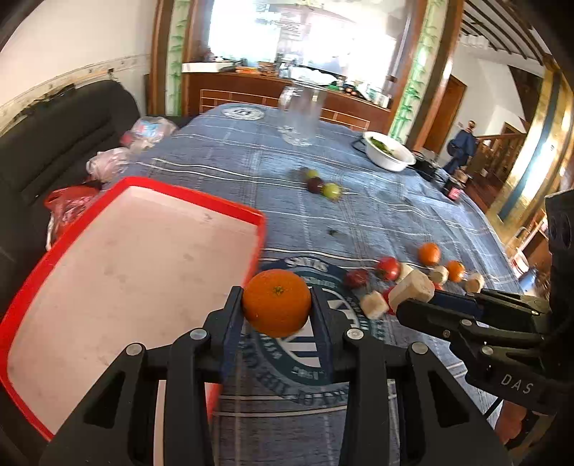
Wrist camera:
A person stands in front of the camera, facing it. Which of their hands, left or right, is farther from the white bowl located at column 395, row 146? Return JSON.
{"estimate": "right"}
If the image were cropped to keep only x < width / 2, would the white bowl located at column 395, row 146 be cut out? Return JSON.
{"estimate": "yes"}
